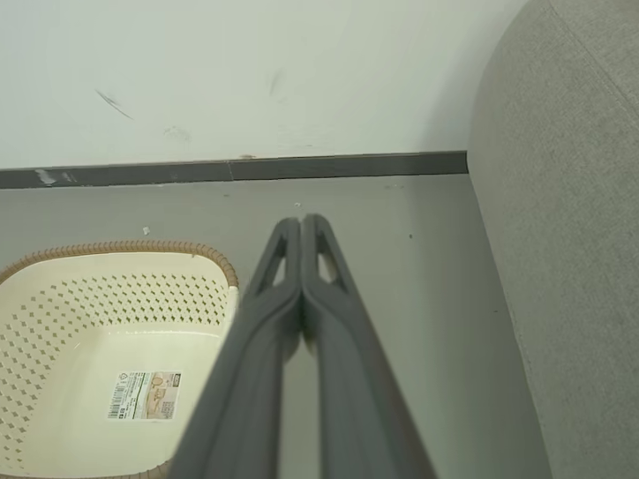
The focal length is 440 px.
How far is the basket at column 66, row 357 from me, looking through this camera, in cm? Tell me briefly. Maybe 52.1 cm.
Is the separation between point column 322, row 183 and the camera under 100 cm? yes
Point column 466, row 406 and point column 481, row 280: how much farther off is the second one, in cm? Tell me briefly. Just about 9.5 cm.
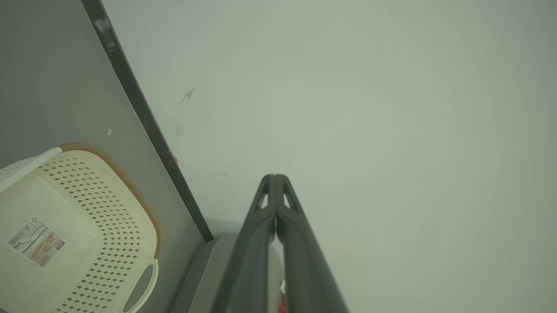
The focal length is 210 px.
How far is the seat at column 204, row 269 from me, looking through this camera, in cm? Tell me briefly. Maybe 67.2 cm.
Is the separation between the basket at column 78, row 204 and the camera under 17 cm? no
